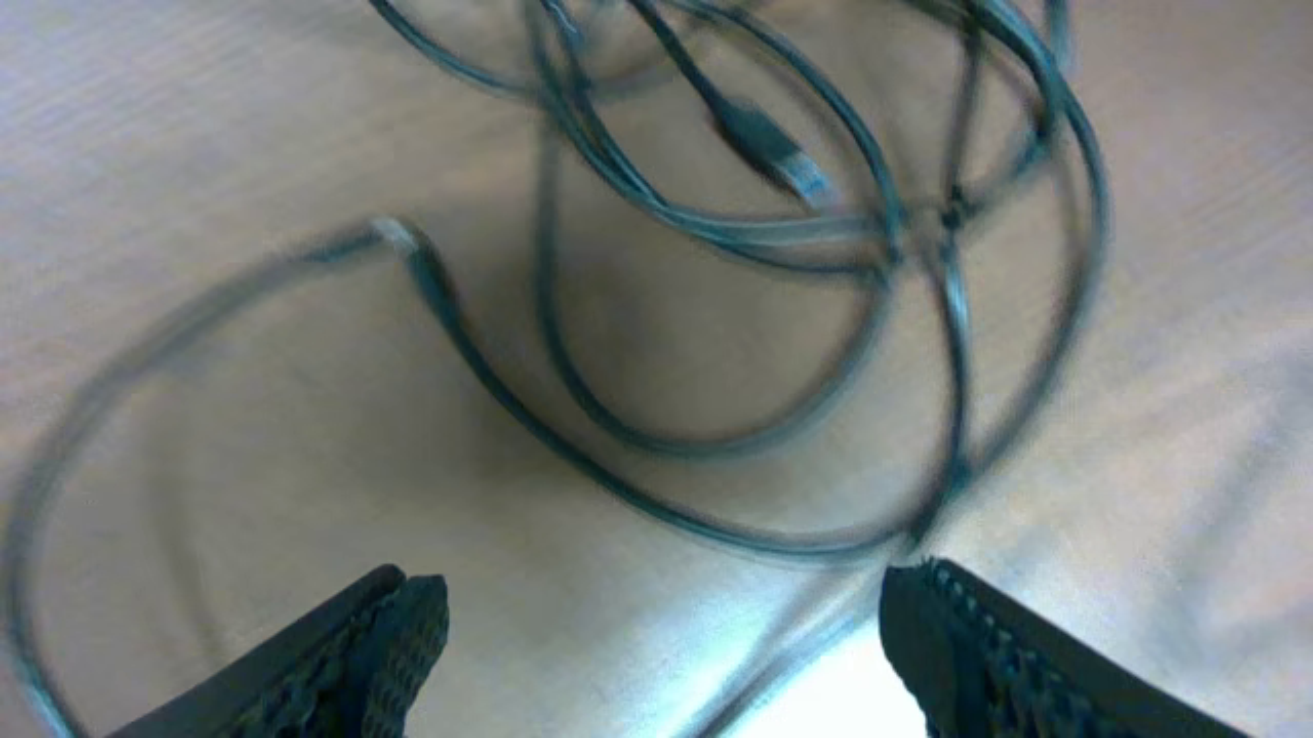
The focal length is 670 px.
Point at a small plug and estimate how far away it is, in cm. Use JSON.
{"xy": [753, 134], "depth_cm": 21.6}
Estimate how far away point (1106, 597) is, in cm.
18.7
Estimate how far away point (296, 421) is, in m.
0.20
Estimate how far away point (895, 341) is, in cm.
20.3
